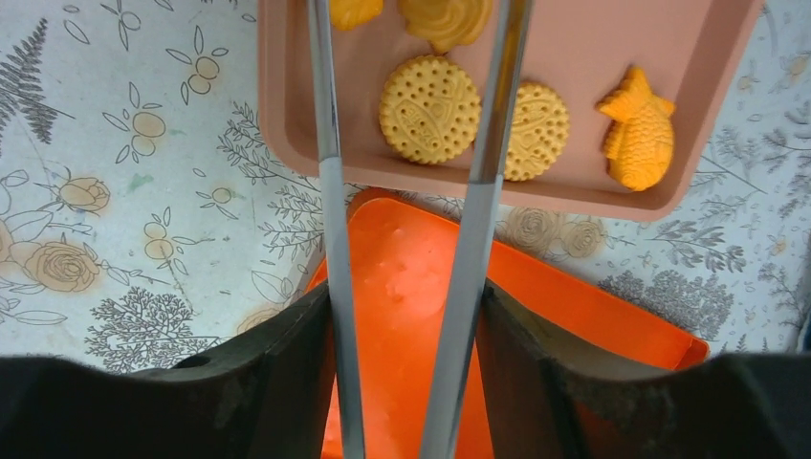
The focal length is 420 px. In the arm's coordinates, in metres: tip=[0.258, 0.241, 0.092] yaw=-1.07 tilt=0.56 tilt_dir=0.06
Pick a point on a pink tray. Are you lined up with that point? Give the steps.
Pink tray: at (680, 37)
Going straight down, the gripper lands at: (407, 285)
Offset right in the image ≈ 0.167 m
Offset up in the image ≈ 0.089 m
Image right, in the arm's axes = (cos(yaw), sin(yaw)) = (cos(-1.07), sin(-1.07)) = (0.480, -0.877)
Image up, in the arm's axes = (-sin(yaw), cos(yaw)) = (0.877, 0.480)
Move = offset right * image right + offset up * image up = 0.167 * (0.480, -0.877) + 0.089 * (0.877, 0.480) = (0.158, -0.104) m
Target = tip + move = (0.258, 0.241) + (0.158, -0.104) = (0.416, 0.137) m
Length of the move = sqrt(0.158^2 + (-0.104)^2) = 0.189 m
Lined up (within 0.02 m)? 0.189 >= 0.02, so no
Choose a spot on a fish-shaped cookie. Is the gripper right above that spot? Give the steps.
Fish-shaped cookie: at (637, 148)
Going straight down, the gripper lands at: (407, 285)
Offset right in the image ≈ 0.138 m
Offset up in the image ≈ 0.034 m
Image right, in the arm's axes = (cos(yaw), sin(yaw)) = (cos(-1.07), sin(-1.07)) = (0.480, -0.877)
Image up, in the arm's axes = (-sin(yaw), cos(yaw)) = (0.877, 0.480)
Move = offset right * image right + offset up * image up = 0.138 * (0.480, -0.877) + 0.034 * (0.877, 0.480) = (0.096, -0.105) m
Target = tip + move = (0.258, 0.241) + (0.096, -0.105) = (0.354, 0.136) m
Length of the move = sqrt(0.096^2 + (-0.105)^2) = 0.142 m
Lined up (within 0.02 m)? 0.142 >= 0.02, so no
